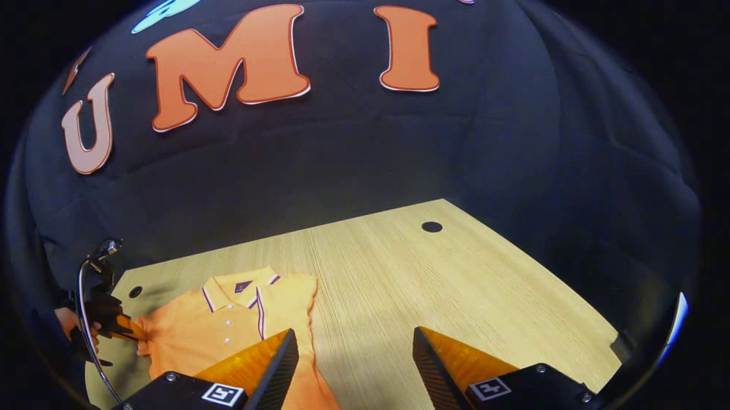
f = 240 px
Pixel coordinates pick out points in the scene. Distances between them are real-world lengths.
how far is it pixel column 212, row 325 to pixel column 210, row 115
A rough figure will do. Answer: 45 centimetres or so.
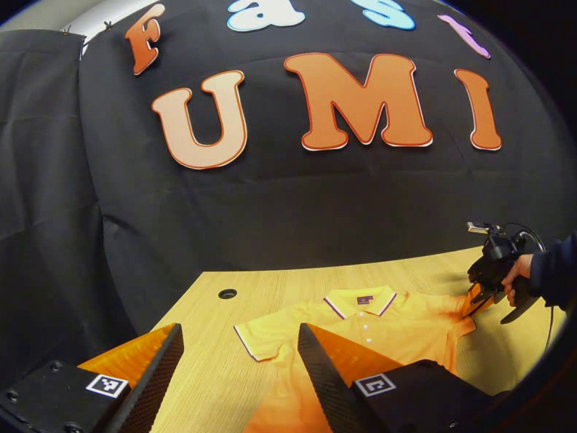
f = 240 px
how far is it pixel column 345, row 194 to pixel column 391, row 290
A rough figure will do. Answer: 32 centimetres or so.
